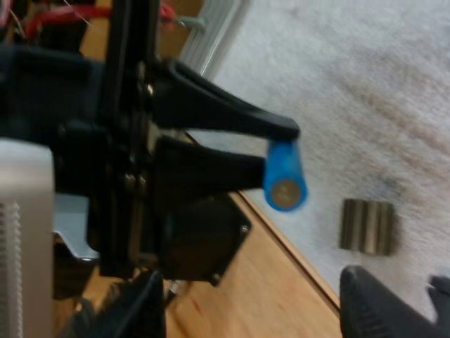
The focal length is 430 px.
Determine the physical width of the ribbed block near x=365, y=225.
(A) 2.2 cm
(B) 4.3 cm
B

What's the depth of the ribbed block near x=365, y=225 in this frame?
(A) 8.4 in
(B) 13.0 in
B

